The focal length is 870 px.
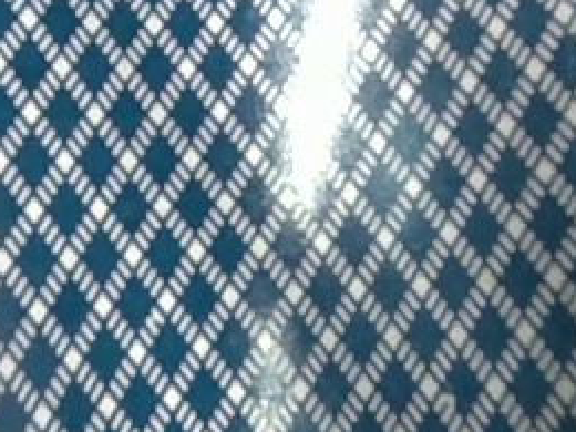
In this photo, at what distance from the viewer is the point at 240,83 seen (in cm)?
6.0

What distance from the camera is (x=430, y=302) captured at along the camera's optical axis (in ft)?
0.186

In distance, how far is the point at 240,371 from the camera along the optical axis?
58mm

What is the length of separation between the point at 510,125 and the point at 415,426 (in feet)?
0.066

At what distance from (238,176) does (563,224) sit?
22 millimetres

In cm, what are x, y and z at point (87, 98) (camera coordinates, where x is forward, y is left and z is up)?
(5.7, 1.3, 0.8)

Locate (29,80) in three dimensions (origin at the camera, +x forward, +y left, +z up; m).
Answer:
(0.055, 0.017, 0.009)

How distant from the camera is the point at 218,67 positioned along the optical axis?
0.197ft

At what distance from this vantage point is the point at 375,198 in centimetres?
5.8

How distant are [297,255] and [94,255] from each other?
0.53 inches

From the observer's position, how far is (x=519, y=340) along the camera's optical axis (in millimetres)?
55

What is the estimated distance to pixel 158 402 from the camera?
5.6cm

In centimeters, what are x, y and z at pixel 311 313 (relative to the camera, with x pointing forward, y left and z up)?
(5.8, -0.2, -0.6)

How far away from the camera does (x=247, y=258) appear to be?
0.059m

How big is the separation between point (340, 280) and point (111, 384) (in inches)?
0.63

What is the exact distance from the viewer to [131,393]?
56 millimetres
